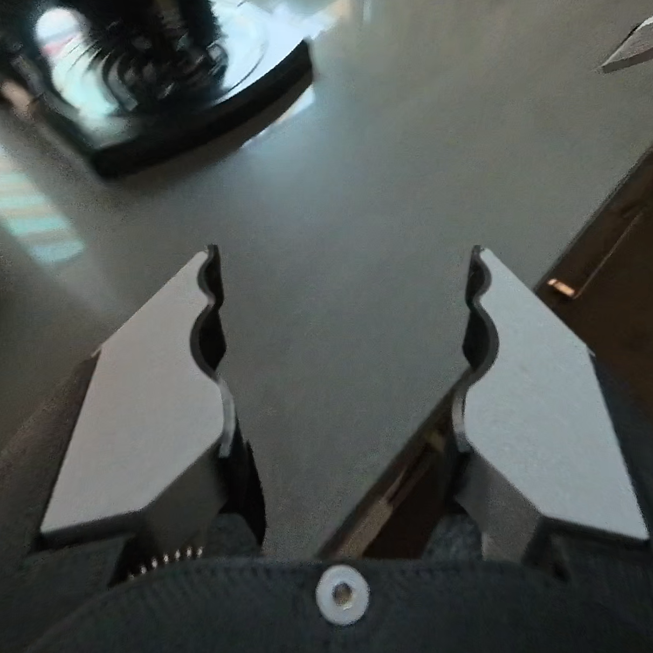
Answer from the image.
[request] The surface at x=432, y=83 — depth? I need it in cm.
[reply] About 29.5 cm
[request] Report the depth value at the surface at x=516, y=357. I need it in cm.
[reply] About 8.7 cm
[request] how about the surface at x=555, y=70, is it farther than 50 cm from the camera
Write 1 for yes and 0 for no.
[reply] 0
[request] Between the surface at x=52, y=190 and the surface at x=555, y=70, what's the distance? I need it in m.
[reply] About 0.348 m
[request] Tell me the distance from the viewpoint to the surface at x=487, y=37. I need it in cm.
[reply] About 32.1 cm
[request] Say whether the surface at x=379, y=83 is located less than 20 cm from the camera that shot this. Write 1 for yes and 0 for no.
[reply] 0
